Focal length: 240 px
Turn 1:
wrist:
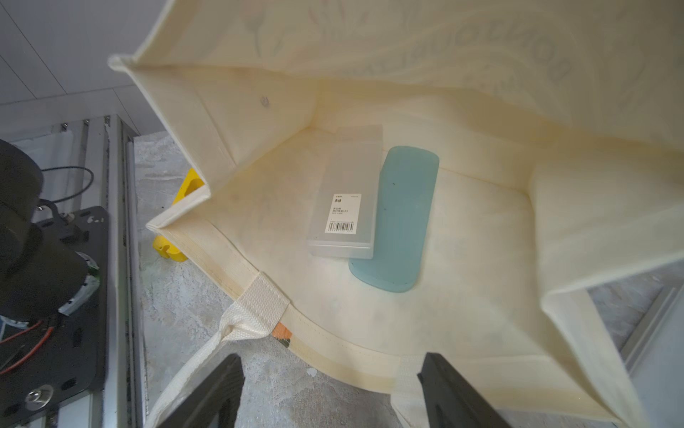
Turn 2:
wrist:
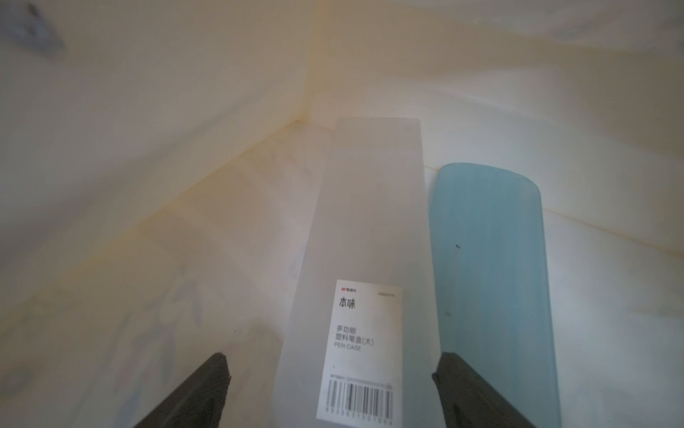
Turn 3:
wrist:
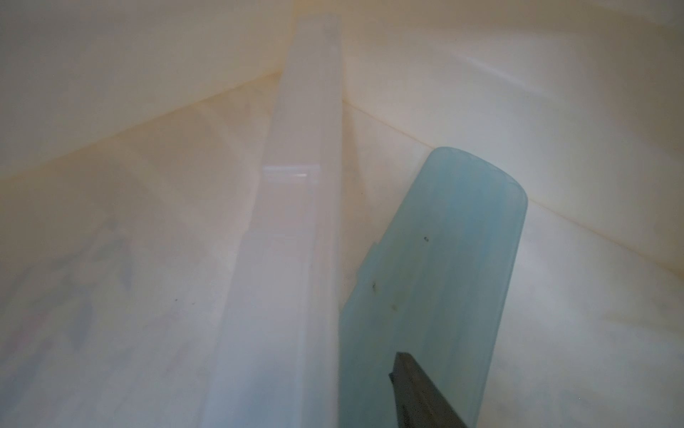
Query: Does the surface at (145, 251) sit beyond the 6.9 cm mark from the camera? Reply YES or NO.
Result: YES.
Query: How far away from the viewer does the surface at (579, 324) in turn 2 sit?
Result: Maybe 16.3 cm.
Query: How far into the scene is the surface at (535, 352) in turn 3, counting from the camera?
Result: 14.9 cm from the camera.
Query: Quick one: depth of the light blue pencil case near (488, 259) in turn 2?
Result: Its depth is about 15.9 cm.
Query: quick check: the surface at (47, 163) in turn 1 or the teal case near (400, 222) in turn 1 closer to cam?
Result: The teal case near (400, 222) in turn 1 is closest.
